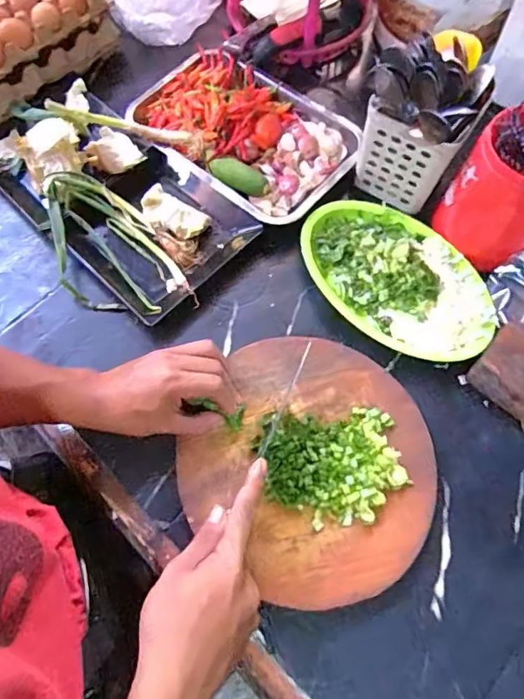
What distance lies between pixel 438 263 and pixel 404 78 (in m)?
0.211

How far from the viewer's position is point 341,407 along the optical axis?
1.835 feet

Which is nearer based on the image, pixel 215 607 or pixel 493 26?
pixel 215 607

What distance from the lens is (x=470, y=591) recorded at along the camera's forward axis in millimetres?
522

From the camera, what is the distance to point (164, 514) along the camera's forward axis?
1.727 ft

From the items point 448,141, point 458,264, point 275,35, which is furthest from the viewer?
point 275,35

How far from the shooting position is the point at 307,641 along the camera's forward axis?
1.649 feet

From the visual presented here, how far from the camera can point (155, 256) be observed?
0.625 meters

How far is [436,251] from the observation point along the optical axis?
2.005 feet

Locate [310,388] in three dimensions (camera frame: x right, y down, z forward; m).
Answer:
(0.051, 0.039, 0.566)

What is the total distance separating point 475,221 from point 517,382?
0.180 meters

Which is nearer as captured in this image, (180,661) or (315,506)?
(180,661)

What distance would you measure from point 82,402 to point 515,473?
17.58 inches

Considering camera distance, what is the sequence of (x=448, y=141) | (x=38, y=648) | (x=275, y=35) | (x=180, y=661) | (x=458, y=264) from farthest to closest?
(x=275, y=35) → (x=458, y=264) → (x=448, y=141) → (x=38, y=648) → (x=180, y=661)

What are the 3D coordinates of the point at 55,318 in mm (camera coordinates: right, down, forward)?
(-252, -40, 600)

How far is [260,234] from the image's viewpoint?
626mm

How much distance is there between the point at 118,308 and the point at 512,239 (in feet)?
1.504

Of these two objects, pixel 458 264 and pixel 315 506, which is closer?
pixel 315 506

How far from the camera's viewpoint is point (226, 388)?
512mm

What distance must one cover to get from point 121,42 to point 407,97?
0.471m

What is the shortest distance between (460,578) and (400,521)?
77mm

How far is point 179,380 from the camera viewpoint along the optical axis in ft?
1.582

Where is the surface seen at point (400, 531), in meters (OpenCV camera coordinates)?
(0.128, 0.168, 0.515)
